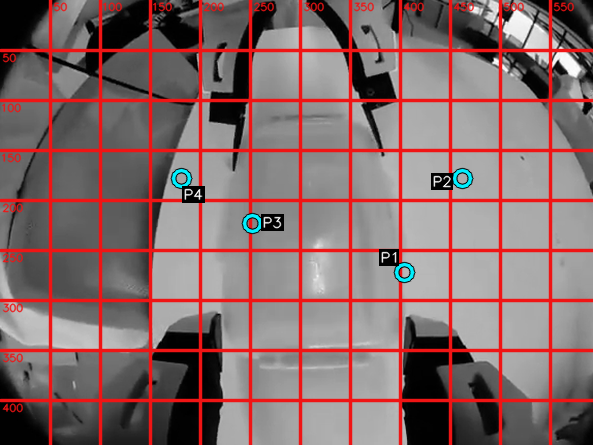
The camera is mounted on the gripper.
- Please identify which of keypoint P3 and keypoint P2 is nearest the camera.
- Keypoint P3.
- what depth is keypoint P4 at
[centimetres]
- 25.1 centimeters.
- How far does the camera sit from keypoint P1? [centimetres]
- 18.9 centimeters.
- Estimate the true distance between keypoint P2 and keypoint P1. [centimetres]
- 16.0 centimeters.
